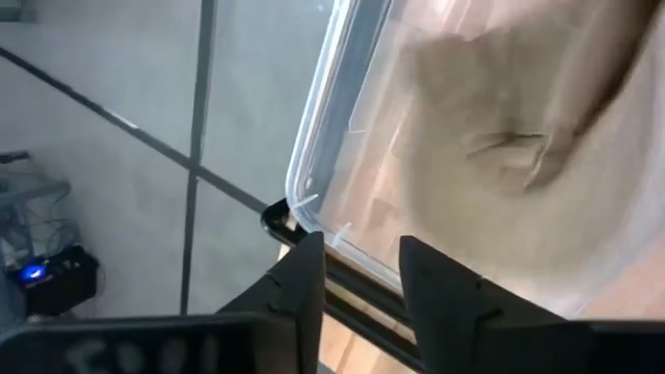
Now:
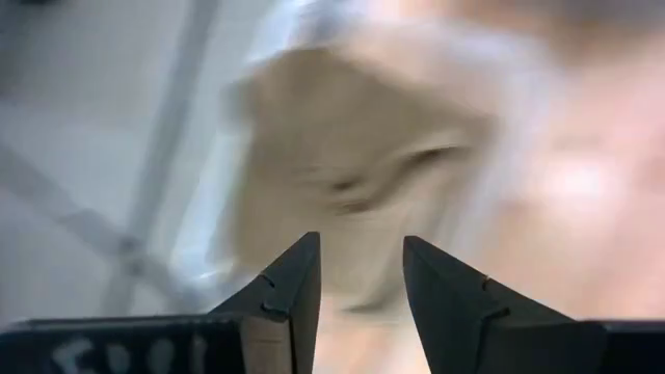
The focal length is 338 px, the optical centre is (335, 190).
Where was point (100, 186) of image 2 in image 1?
[148, 101]
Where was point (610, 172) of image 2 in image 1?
out of view
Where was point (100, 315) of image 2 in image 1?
[175, 220]
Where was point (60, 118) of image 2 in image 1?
[94, 32]
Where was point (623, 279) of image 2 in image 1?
out of view
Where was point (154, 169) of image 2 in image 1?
[196, 79]
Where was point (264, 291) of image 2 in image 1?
on the gripper
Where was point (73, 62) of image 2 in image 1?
out of view
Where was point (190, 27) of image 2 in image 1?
out of view
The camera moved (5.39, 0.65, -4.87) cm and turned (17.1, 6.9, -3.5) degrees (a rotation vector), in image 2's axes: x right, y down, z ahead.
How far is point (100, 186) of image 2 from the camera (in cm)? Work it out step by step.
Same point in image 1: (148, 101)
Lens distortion: small
Without the rotation = (148, 101) rotated by (-17.1, -6.9, 3.5) degrees = (103, 188)
Parallax in x = 103 − 100 = 3 px, too small to triangulate
Depth ≈ 176.9 cm
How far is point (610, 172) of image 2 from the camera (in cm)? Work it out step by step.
Same point in image 1: out of view, so can't triangulate
Depth ≈ 28.5 cm
